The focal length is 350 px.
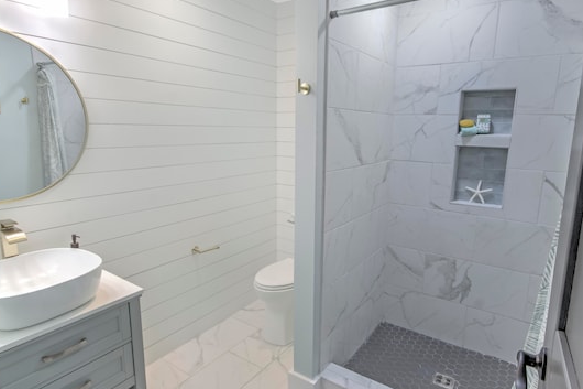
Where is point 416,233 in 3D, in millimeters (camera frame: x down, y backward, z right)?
(281, -2524, 916)

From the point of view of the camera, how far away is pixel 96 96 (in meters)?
1.88

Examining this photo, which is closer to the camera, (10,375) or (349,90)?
(10,375)

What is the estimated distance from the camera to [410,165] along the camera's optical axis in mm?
2478

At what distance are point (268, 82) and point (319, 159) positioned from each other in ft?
4.76

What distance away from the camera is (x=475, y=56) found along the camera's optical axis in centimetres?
214

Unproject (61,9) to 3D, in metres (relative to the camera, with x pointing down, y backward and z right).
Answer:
(-0.83, -1.58, -1.03)

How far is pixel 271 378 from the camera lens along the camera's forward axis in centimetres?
222

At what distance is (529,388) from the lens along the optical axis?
111cm

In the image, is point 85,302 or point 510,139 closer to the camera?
point 85,302

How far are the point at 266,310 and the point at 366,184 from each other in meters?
1.18

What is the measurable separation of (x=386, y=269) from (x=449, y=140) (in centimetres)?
106

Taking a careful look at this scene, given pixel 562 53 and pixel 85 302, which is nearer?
pixel 85 302

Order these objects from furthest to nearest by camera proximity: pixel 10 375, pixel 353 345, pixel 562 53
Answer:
pixel 353 345
pixel 562 53
pixel 10 375

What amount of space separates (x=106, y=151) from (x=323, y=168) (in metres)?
1.21

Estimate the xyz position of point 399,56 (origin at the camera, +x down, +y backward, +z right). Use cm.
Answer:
(-97, -241, 76)

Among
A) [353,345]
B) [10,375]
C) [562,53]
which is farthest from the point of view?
[353,345]

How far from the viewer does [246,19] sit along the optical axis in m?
2.66

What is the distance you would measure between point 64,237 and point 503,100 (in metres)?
2.65

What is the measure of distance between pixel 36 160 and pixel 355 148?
1.64 m

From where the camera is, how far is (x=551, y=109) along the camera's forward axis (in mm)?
1944

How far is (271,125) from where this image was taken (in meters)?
3.03

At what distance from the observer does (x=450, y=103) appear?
2271mm
